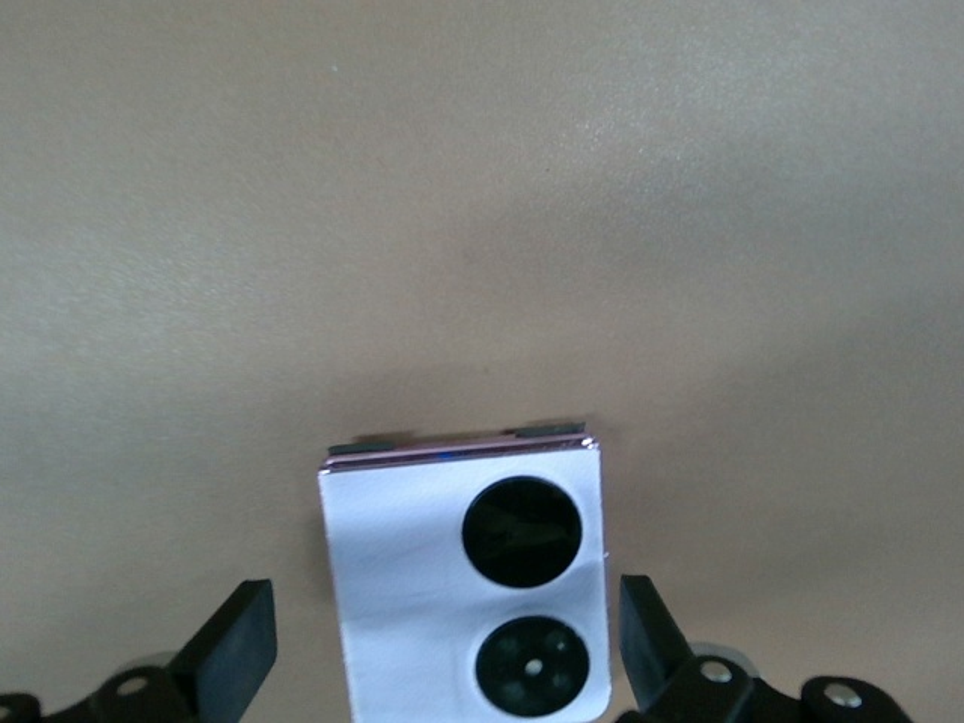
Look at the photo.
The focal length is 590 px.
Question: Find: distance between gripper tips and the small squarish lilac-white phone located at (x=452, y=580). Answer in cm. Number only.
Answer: 0.8

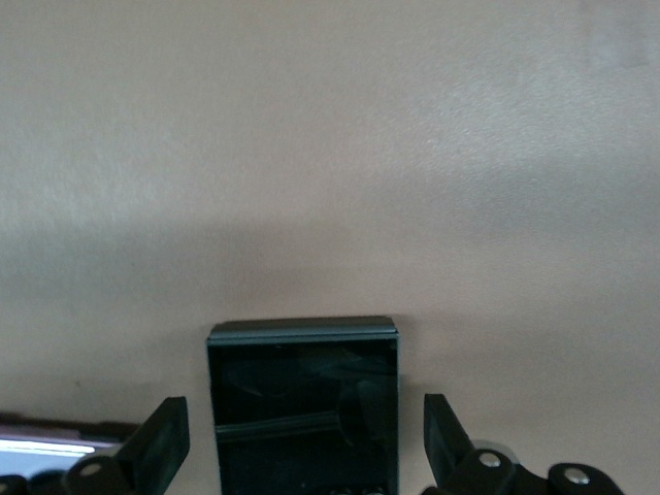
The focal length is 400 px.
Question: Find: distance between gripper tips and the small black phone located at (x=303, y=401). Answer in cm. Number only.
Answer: 1.5

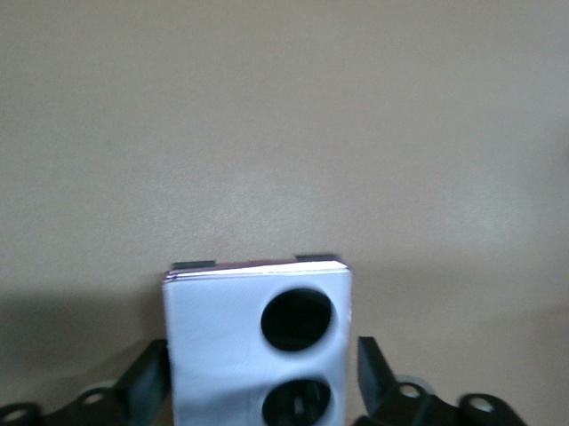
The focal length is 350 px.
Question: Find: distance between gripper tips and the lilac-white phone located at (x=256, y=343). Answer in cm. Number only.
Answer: 3.4

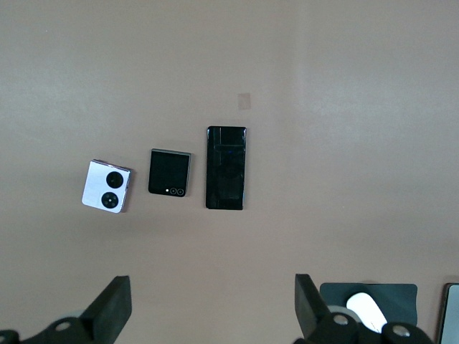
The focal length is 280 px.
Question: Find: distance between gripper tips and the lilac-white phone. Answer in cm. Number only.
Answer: 41.8

